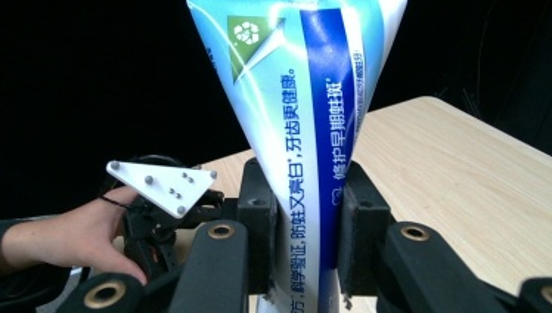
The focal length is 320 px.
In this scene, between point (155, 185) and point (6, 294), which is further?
point (6, 294)

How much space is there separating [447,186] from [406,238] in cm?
39.7

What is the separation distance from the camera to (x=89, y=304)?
2.02 inches

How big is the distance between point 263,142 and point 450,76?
1546mm

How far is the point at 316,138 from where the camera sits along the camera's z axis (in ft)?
0.25

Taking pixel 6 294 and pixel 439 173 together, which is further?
pixel 439 173

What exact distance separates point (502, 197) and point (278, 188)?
0.41 m

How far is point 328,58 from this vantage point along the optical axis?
0.240 ft

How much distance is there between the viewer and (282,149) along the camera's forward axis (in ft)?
0.25

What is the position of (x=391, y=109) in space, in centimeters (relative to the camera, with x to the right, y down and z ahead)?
(20.6, -8.3, 57.5)

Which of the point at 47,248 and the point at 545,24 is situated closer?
the point at 47,248

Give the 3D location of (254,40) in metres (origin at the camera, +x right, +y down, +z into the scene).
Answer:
(-0.005, -0.026, 0.073)

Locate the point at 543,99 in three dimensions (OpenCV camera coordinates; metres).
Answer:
(0.969, -0.206, 1.176)

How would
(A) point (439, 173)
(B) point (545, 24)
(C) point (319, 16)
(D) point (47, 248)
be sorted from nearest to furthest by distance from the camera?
1. (C) point (319, 16)
2. (D) point (47, 248)
3. (A) point (439, 173)
4. (B) point (545, 24)

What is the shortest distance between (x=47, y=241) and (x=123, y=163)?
0.388 ft

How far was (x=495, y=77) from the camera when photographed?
4.137 feet

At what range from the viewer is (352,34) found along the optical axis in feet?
0.24

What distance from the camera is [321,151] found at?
0.251 feet

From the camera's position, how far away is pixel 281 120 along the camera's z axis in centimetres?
7.5

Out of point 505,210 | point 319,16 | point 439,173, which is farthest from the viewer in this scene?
point 439,173

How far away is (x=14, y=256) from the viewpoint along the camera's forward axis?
0.28m

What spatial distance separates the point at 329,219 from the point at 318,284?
1.9 centimetres

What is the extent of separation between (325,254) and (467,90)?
1523mm
